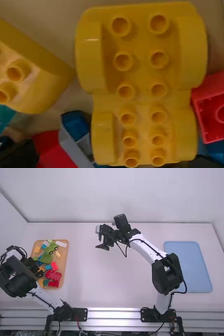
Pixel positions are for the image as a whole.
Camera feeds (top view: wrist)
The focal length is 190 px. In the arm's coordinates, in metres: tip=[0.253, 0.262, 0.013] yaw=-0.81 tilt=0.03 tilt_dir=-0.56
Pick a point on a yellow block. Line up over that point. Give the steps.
Yellow block: at (12, 66)
Going straight down, the gripper lands at: (130, 129)
Offset right in the image ≈ -0.055 m
Offset up in the image ≈ 0.038 m
Image right, in the arm's axes = (cos(yaw), sin(yaw)) = (cos(-0.81), sin(-0.81)) = (0.689, -0.724)
Image up, in the arm's axes = (-sin(yaw), cos(yaw)) = (0.724, 0.689)
Move = offset right * image right + offset up * image up = -0.055 * (0.689, -0.724) + 0.038 * (0.724, 0.689) = (-0.010, 0.066) m
New position = tip + move = (0.253, 0.262) + (-0.010, 0.066) = (0.243, 0.328) m
Distance to move = sqrt((-0.010)^2 + 0.066^2) = 0.067 m
Lined up before the move (within 0.02 m)? 0.067 >= 0.02, so no
